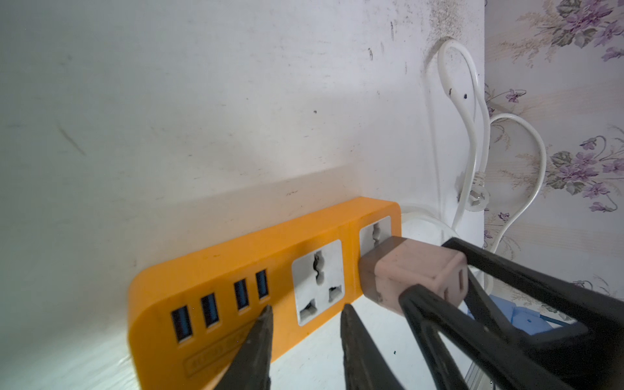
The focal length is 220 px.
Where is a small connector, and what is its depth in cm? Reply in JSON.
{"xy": [401, 263], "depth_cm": 12.2}
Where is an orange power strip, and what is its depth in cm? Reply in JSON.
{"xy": [200, 297], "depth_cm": 8.0}
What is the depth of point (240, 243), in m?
0.110
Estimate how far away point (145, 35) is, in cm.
8.9
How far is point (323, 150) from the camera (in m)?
0.150
